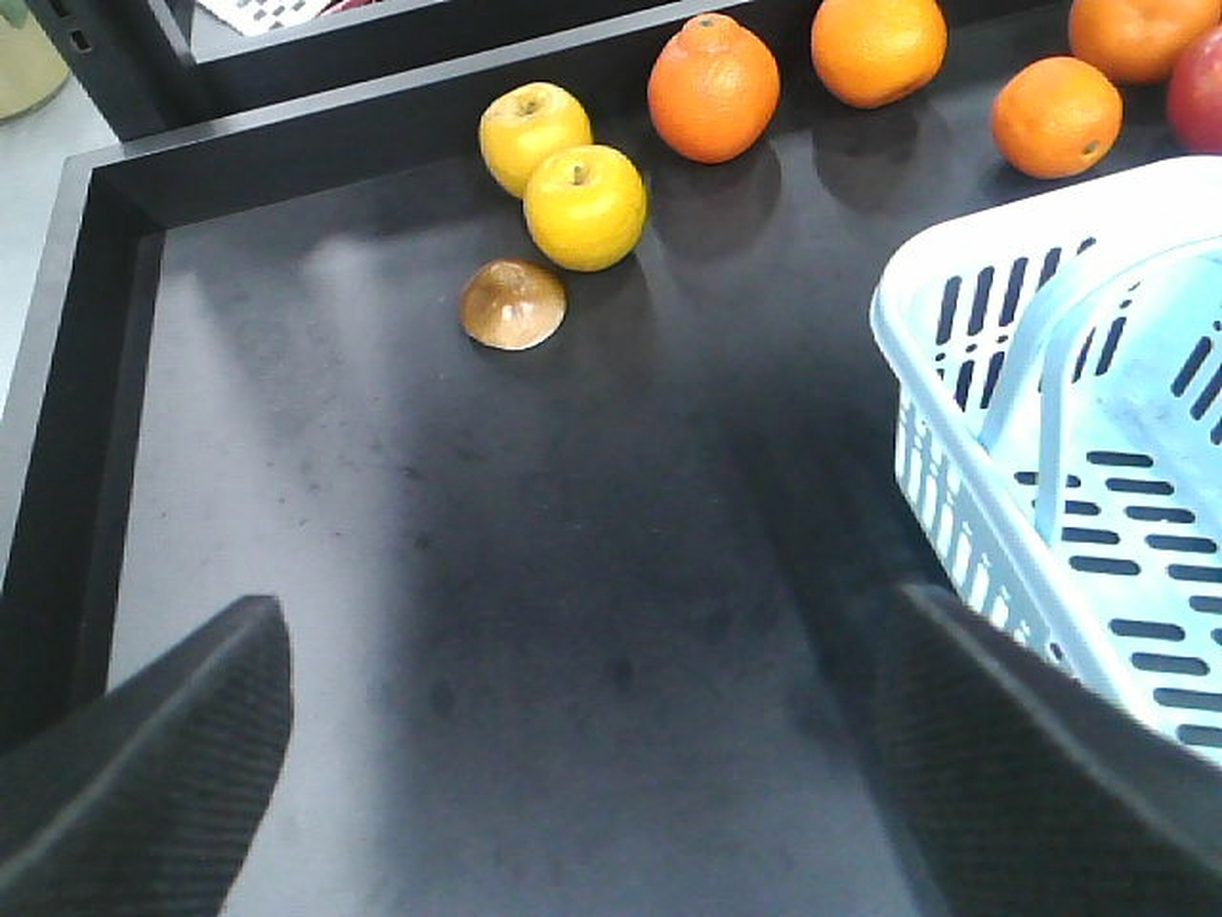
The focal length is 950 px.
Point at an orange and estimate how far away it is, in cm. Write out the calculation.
Pixel: (715, 77)
Opposite edges: (666, 43), (759, 137)
Size in the image = √((759 - 666)² + (137 - 43)²) = 132 px
Real size ≈ 9.1 cm
Distance = focal length × real size / size in the image = 950 × 9.1 / 132 = 65.5 cm
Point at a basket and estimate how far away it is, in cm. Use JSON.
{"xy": [1051, 323], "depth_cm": 29.8}
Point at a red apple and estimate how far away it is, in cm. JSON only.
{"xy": [1194, 94], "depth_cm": 57.8}
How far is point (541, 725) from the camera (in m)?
0.465
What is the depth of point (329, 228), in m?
0.717
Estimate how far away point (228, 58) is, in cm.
75.2
